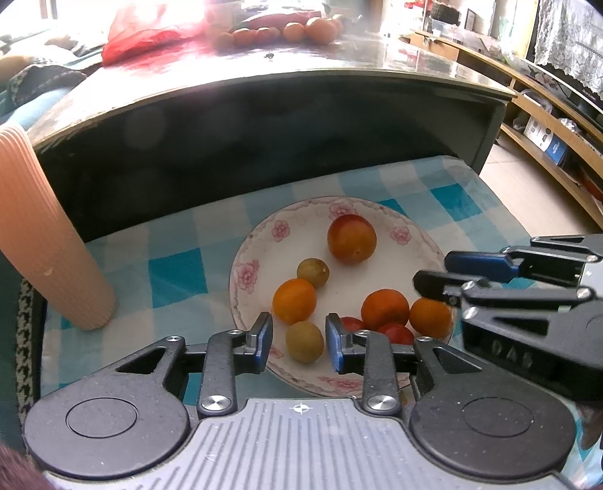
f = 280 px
What distance is the point at [354, 215] from the camera at?
Options: 0.439 m | 0.819 m | 1.527 m | 0.235 m
Answer:
0.235 m
From this vantage point, how far off is the point at [448, 223]?
Options: 0.293 m | 0.510 m | 0.168 m
Answer:
0.293 m
I'm trying to figure out how much farther back the point at [196, 153] is than the point at [81, 128]. Any idea?
Options: 0.043 m | 0.079 m | 0.260 m | 0.143 m
Answer:
0.079 m
Give the depth of the point at [389, 244] relative to the camera.
Options: 2.252 m | 0.529 m | 0.256 m | 1.091 m
Answer:
0.256 m
I wonder if the point at [424, 285] is further away from the camera than the point at [174, 68].
Options: Yes | No
Answer:
No
What's the straight distance from the point at [196, 153] over to the point at [81, 128]?
Options: 0.056 m | 0.114 m | 0.233 m | 0.027 m
Answer:
0.114 m
